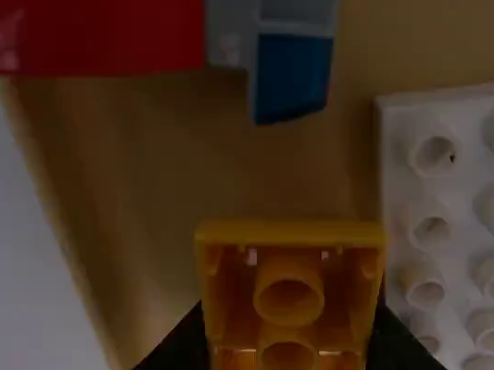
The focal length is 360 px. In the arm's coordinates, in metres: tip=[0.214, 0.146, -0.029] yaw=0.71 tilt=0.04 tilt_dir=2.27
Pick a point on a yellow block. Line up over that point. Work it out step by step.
Yellow block: pixel (288, 260)
Where the gripper would land: (288, 306)
Gap right in the image ~ 0.000 m
Gap up in the image ~ 0.029 m
Image right, in the arm's axes = (cos(yaw), sin(yaw)) = (cos(0.71), sin(0.71)) = (0.758, 0.652)
Image up, in the arm's axes = (-sin(yaw), cos(yaw)) = (-0.652, 0.758)
Move = gap right * image right + gap up * image up = 0.000 * (0.758, 0.652) + 0.029 * (-0.652, 0.758) = (-0.019, 0.022) m
New position = tip + move = (0.214, 0.146) + (-0.019, 0.022) = (0.195, 0.168) m
Length of the move = sqrt((-0.019)**2 + 0.022**2) = 0.029 m
Lined up before the move (within 0.02 m)? 0.029 >= 0.02, so no
